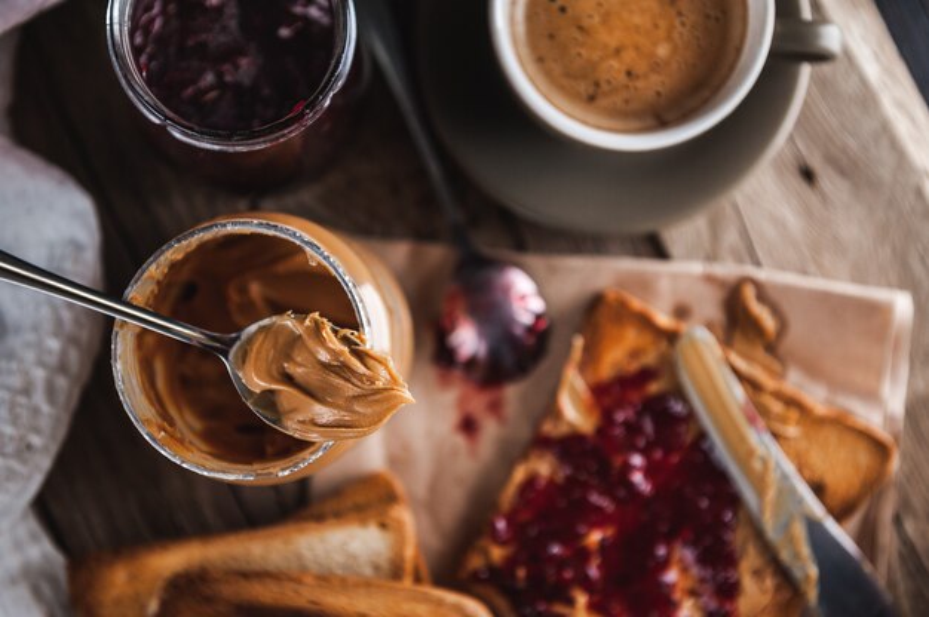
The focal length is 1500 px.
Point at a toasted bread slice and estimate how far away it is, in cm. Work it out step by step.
Pixel: (779, 404)
Opposite edges: (589, 315), (886, 478)
Apparent size = sqrt((886 - 589)^2 + (478 - 315)^2) = 339 px
Real size: about 10.6 cm
Depth = focal length * real size / apparent size = 1500 * 10.6 / 339 = 46.9 cm
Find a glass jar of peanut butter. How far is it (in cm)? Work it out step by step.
Pixel: (235, 301)
Opposite edges: (146, 438), (345, 239)
Apparent size = sqrt((345 - 146)^2 + (438 - 239)^2) = 281 px
Real size: about 7.6 cm
Depth = focal length * real size / apparent size = 1500 * 7.6 / 281 = 40.6 cm
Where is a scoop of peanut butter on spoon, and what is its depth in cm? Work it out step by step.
Pixel: (318, 378)
Opposite edges: (233, 349), (410, 402)
Apparent size = sqrt((410 - 233)^2 + (402 - 349)^2) = 185 px
Real size: about 4.5 cm
Depth = focal length * real size / apparent size = 1500 * 4.5 / 185 = 36.5 cm
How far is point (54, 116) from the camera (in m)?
0.478
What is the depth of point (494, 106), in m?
0.443
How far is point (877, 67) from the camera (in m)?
0.475
